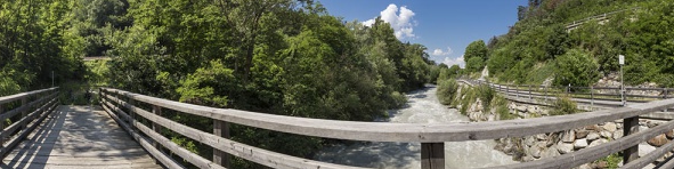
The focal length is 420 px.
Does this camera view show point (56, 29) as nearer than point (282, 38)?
No

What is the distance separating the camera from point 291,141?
16.6 meters

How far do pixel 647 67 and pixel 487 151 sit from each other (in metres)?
14.9

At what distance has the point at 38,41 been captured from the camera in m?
26.8

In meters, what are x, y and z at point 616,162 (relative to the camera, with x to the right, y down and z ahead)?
(6.17, 1.72, 8.07)

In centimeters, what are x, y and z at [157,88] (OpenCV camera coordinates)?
(-600, 18, 1659)

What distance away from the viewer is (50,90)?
54.6 feet

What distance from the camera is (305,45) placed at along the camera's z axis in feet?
66.2

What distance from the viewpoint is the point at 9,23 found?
869 inches

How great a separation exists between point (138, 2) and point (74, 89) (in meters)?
17.5

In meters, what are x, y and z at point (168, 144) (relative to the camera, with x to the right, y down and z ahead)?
(-1.70, 0.65, 4.96)

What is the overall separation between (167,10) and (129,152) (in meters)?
11.2

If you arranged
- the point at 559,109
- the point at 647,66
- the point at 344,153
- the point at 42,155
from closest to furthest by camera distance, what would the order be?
the point at 42,155 → the point at 559,109 → the point at 344,153 → the point at 647,66

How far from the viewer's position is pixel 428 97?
1651 inches

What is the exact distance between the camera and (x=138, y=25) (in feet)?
56.2

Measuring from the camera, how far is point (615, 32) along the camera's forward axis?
24.5 metres

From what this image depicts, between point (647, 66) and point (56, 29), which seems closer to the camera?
point (647, 66)

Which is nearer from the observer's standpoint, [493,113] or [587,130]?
[587,130]

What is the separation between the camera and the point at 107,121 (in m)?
12.6

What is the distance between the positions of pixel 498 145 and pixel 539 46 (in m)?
19.2

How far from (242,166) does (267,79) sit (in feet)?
14.6

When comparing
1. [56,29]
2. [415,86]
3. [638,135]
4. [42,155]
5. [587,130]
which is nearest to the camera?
[638,135]

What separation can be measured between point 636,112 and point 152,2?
17.2 m
